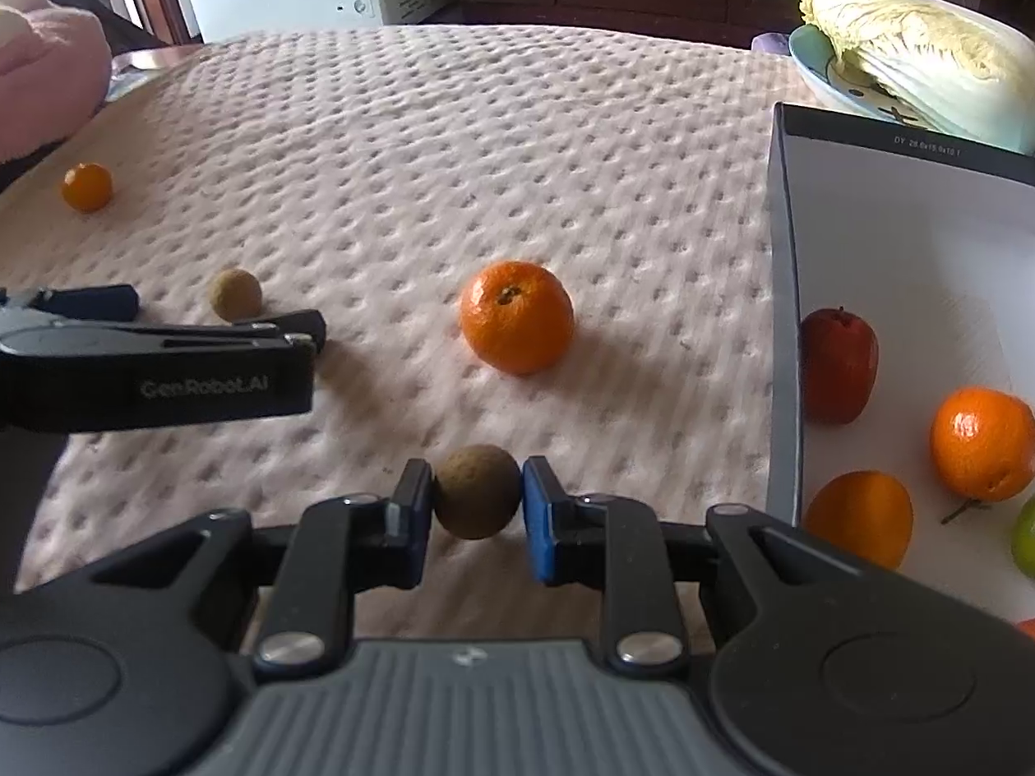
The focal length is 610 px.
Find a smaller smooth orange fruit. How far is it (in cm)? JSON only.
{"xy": [87, 187], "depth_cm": 33.2}
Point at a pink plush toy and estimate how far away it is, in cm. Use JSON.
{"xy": [20, 66], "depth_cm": 37.5}
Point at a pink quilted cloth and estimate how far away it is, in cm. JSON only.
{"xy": [381, 148], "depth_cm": 33.9}
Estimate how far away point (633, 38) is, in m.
0.418
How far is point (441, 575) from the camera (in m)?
0.162
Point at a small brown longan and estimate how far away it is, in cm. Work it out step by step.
Pixel: (478, 491)
Opposite edges: (476, 445), (479, 539)
Size in the image = sqrt((479 - 476)**2 + (539 - 445)**2) = 94 px
Actual size ~ 2.2 cm
Depth = focal length * actual size / size in the image = 610 * 2.2 / 94 = 14.3 cm
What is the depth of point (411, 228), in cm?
27.9
